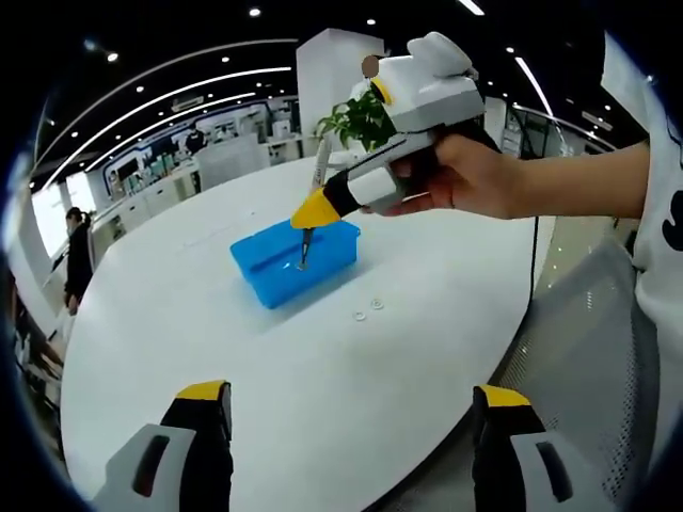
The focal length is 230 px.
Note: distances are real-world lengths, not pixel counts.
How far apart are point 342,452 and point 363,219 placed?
418 mm

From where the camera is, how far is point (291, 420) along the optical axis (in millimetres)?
175

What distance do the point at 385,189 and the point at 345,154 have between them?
3.556ft

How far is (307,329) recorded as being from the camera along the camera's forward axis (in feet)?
0.85

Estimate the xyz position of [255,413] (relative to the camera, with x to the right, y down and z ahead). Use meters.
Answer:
(-0.097, 0.135, 0.178)

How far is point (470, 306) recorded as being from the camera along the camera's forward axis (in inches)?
10.66

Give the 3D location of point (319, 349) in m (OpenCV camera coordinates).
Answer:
(-0.037, 0.080, 0.237)

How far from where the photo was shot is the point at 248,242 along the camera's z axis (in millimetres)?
323

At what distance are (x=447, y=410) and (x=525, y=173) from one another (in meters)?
0.22

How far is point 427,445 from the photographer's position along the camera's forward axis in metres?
0.15

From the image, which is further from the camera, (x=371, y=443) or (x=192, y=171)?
(x=192, y=171)

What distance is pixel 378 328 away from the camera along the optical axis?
10.08 inches

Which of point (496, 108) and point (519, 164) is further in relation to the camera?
point (496, 108)

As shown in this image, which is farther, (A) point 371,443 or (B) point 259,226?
(B) point 259,226

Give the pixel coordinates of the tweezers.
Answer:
(305,246)

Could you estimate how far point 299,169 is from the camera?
2.865 feet

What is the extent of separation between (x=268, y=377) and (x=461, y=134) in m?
0.28

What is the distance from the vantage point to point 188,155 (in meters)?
3.39
